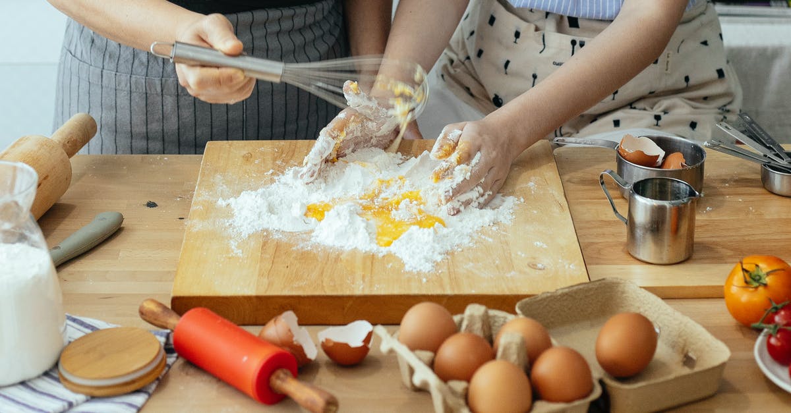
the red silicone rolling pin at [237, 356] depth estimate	3.2 feet.
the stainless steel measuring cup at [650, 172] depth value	4.0 feet.
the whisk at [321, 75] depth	4.3 feet.
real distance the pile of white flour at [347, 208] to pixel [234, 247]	0.4 feet.
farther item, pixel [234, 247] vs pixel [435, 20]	Pixel [435, 20].
